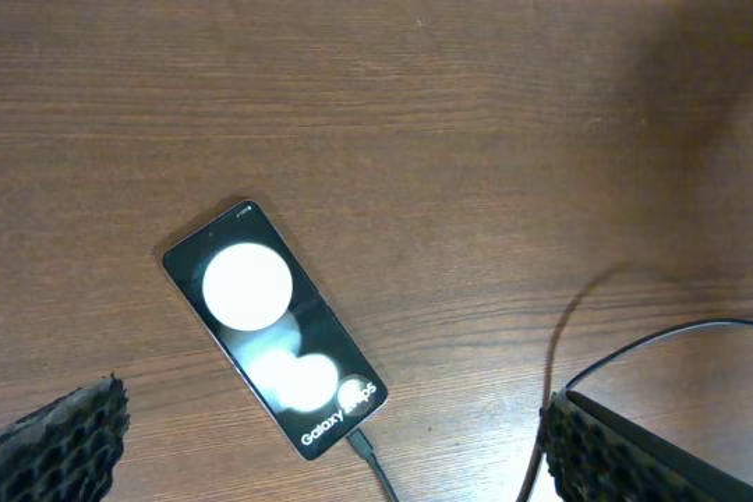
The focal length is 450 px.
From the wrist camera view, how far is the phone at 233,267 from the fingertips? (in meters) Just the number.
0.207

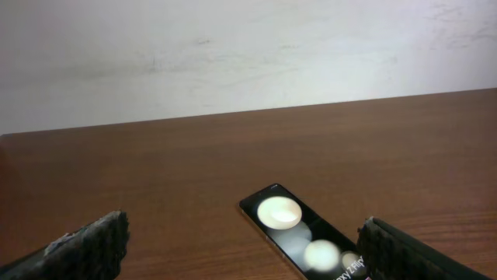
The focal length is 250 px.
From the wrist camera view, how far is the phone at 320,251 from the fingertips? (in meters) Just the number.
0.208

